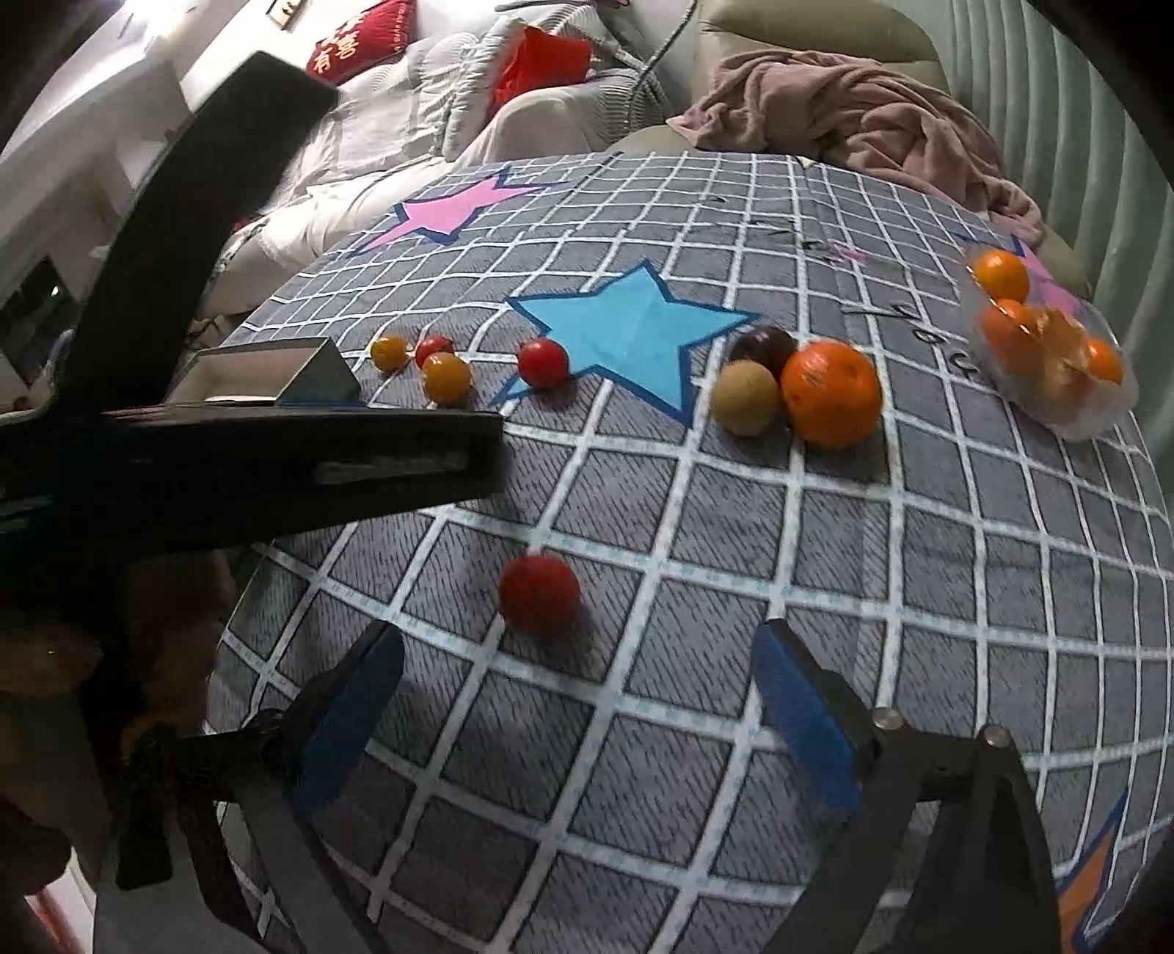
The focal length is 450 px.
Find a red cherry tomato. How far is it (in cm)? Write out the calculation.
Position in the image: (544, 365)
Opposite edges: (518, 363), (569, 363)
Apparent size = 569 − 518 = 51 px
True size ≈ 2.1 cm
Depth = focal length × true size / apparent size = 450 × 2.1 / 51 = 18.5 cm
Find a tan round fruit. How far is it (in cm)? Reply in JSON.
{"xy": [743, 402], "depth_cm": 14.4}
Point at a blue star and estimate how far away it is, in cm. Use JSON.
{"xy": [625, 329], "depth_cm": 20.3}
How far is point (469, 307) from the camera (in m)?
0.241
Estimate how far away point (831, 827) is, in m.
0.081
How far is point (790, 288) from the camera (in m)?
0.205
